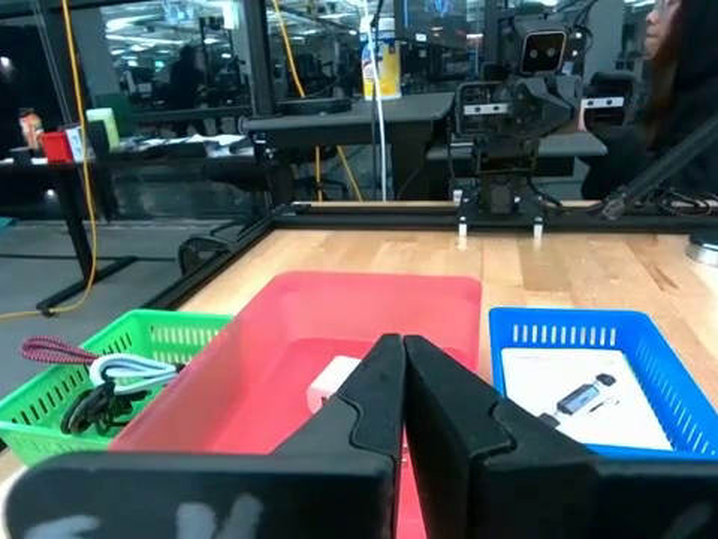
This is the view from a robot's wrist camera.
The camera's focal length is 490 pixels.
How far away does the spot at pixel (109, 343) sit from the point where this was shot, in metres? Return JSON.
=> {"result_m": 0.39}
Please determine how far apart the spot at pixel (84, 261) and the spot at pixel (3, 283) are. Answer in metres. Return JSON.
=> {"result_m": 0.64}
Estimate, in the real 3D scene, the distance from the spot at pixel (126, 160) to the spot at pixel (498, 207). Answer in metres. Return JSON.
=> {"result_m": 1.99}
Give me the range from the camera to the spot at pixel (84, 261). Answer in metres. Return JSON.
=> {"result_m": 2.81}
Which is farther away in this picture, the spot at pixel (699, 304) or the spot at pixel (3, 283)? Return JSON.
=> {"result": "spot at pixel (3, 283)"}
Please report the distance between the lens and the spot at pixel (20, 258). Answer in metres. Return JSON.
=> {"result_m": 3.37}
Along the viewing direction, how far away is the spot at pixel (498, 207), in metres? Return JSON.
=> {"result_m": 0.73}
Work out how far the spot at pixel (699, 304) is from the spot at pixel (109, 343). Answer in metres. Return JSON.
=> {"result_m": 0.56}
